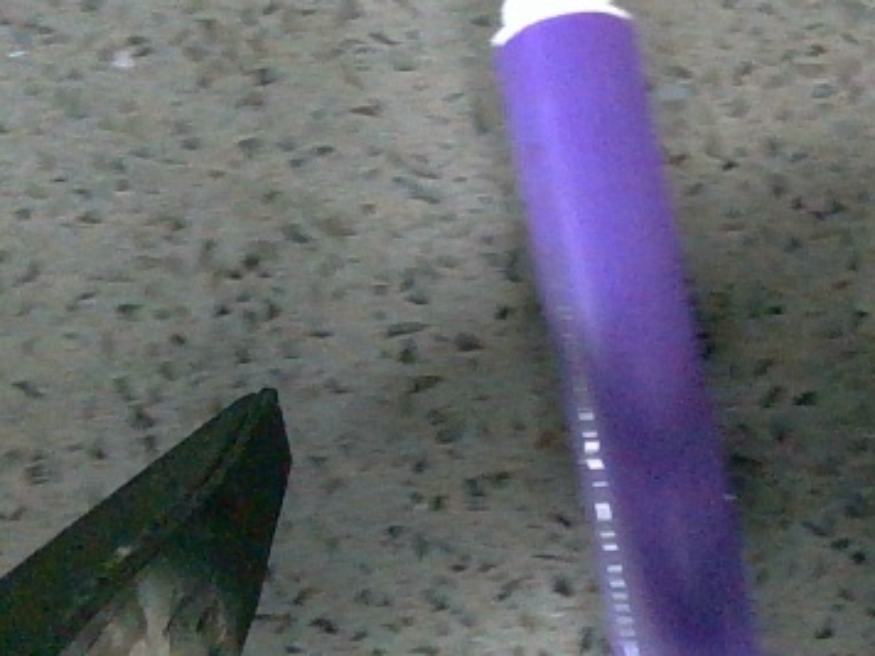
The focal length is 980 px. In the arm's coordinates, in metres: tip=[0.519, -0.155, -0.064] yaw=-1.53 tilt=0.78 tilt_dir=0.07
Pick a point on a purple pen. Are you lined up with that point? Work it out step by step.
Purple pen: pixel (581, 128)
Spot straight below the gripper: (670, 434)
Offset right in the picture ≈ -0.010 m
Offset up in the picture ≈ 0.028 m
Picture right, in the arm's axes = (cos(yaw), sin(yaw)) = (cos(-1.53), sin(-1.53)) = (0.041, -0.999)
Picture up, in the arm's axes = (-sin(yaw), cos(yaw)) = (0.999, 0.041)
Move = offset right * picture right + offset up * picture up = -0.010 * (0.041, -0.999) + 0.028 * (0.999, 0.041) = (0.028, 0.011) m
New position = tip + move = (0.519, -0.155) + (0.028, 0.011) = (0.547, -0.144) m
Distance to move = sqrt(0.028^2 + 0.011^2) = 0.030 m
Lined up (within 0.02 m)? 0.030 >= 0.02, so no
